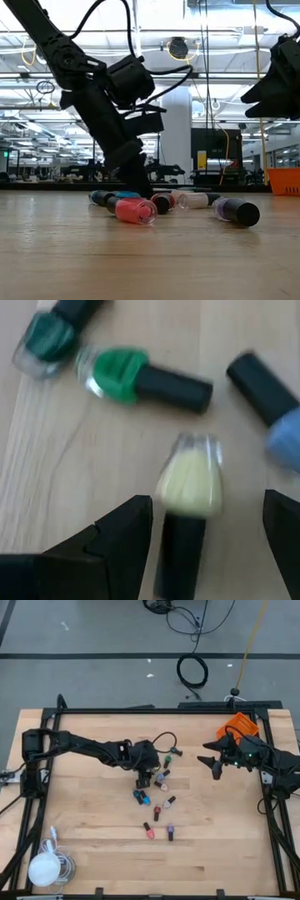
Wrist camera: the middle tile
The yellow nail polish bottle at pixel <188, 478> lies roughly 0.024 metres from the fingertips.
